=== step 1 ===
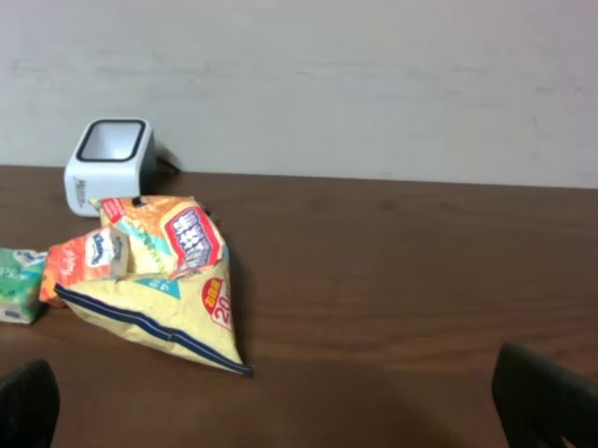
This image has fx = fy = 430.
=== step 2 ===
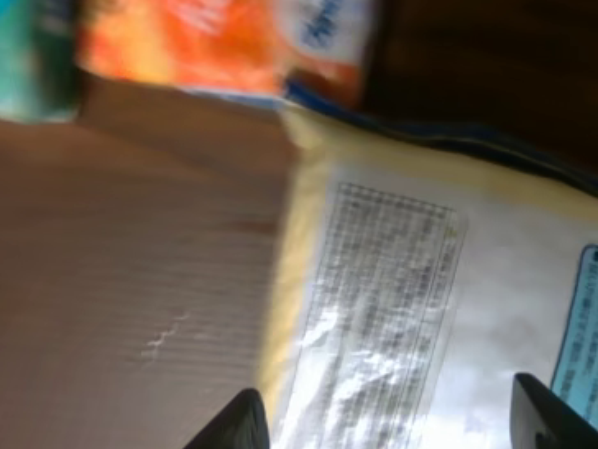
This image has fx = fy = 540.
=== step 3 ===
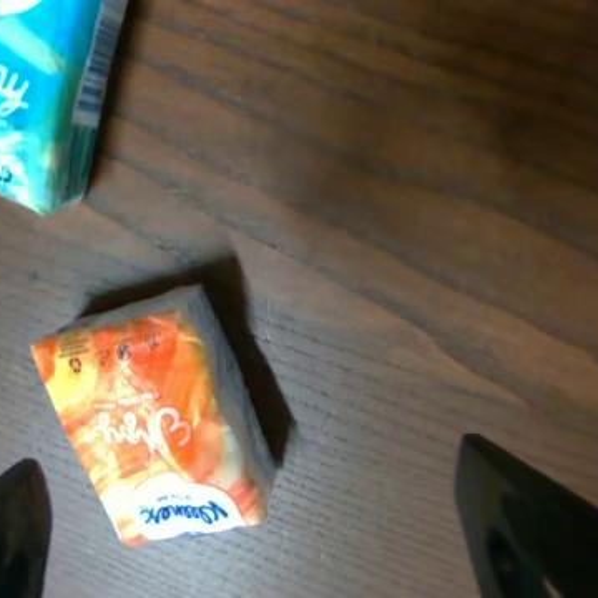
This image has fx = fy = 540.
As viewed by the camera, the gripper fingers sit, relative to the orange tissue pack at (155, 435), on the right.
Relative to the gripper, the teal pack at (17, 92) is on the left.
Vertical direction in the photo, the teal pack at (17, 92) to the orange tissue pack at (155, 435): down.
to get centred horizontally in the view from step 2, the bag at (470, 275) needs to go left.
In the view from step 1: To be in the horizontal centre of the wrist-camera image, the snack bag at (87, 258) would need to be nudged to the right.
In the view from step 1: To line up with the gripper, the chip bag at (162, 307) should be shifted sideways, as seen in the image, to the right.
